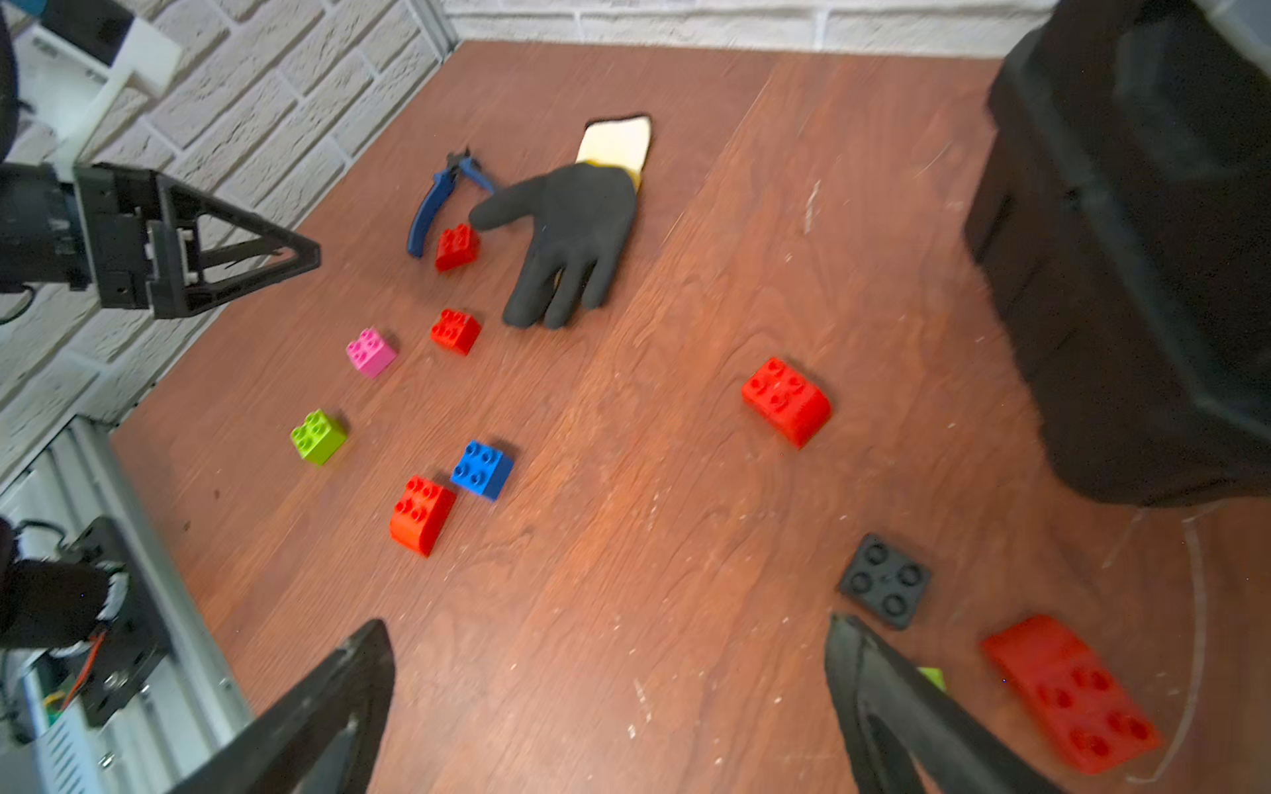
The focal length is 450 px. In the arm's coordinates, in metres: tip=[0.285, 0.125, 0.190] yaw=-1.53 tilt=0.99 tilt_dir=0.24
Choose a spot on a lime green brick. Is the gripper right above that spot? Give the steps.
Lime green brick: at (320, 437)
Spot straight below the gripper: (708, 649)
Gap right in the picture ~ -0.322 m
Gap up in the picture ~ 0.149 m
Picture right, in the arm's axes = (cos(yaw), sin(yaw)) = (cos(-1.53), sin(-1.53)) = (0.041, -0.999)
Picture up, in the arm's axes = (-sin(yaw), cos(yaw)) = (0.999, 0.041)
Move = gap right * picture right + gap up * picture up = -0.322 * (0.041, -0.999) + 0.149 * (0.999, 0.041) = (0.136, 0.328) m
New position = tip + move = (0.285, 0.125) + (0.136, 0.328) = (0.421, 0.453) m
Length of the move = sqrt(0.136**2 + 0.328**2) = 0.355 m
Lined up (within 0.02 m)? 0.355 >= 0.02, so no
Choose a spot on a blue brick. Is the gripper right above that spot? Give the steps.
Blue brick: at (483, 470)
Spot straight below the gripper: (708, 649)
Gap right in the picture ~ -0.149 m
Gap up in the picture ~ 0.105 m
Picture right, in the arm's axes = (cos(yaw), sin(yaw)) = (cos(-1.53), sin(-1.53)) = (0.041, -0.999)
Picture up, in the arm's axes = (-sin(yaw), cos(yaw)) = (0.999, 0.041)
Move = gap right * picture right + gap up * picture up = -0.149 * (0.041, -0.999) + 0.105 * (0.999, 0.041) = (0.099, 0.153) m
New position = tip + move = (0.285, 0.125) + (0.099, 0.153) = (0.384, 0.278) m
Length of the move = sqrt(0.099**2 + 0.153**2) = 0.182 m
Lined up (within 0.02 m)? 0.182 >= 0.02, so no
